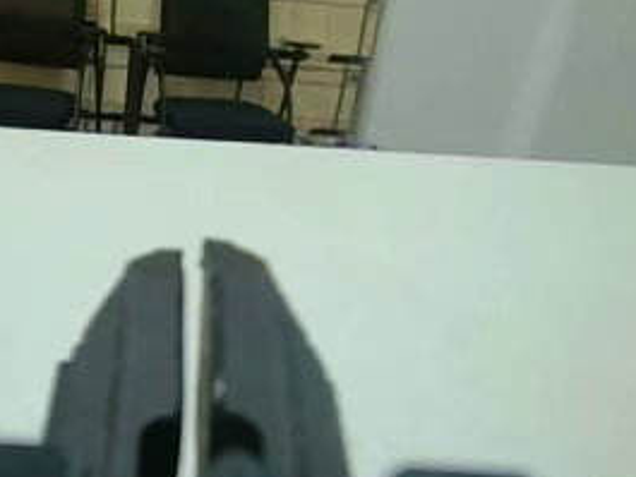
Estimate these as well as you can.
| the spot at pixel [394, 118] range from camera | 2.978 m |
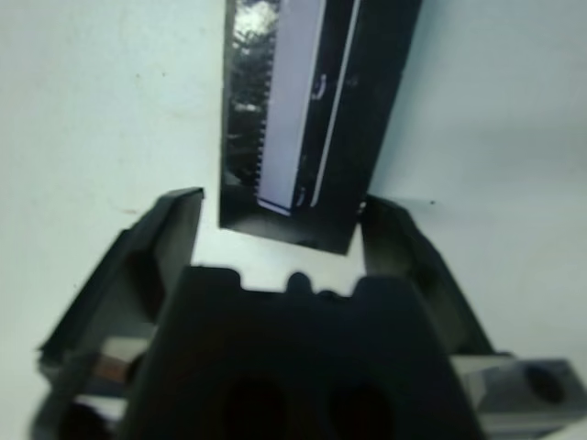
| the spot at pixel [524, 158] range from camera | 0.113 m |
